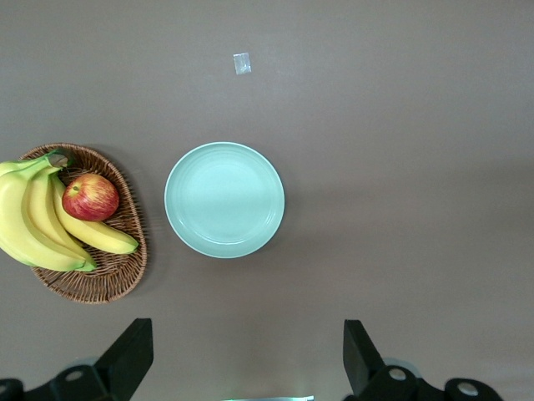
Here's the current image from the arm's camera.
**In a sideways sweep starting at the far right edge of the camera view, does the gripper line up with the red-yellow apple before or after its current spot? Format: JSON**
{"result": "after"}

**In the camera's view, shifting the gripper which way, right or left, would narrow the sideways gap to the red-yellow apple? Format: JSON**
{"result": "left"}

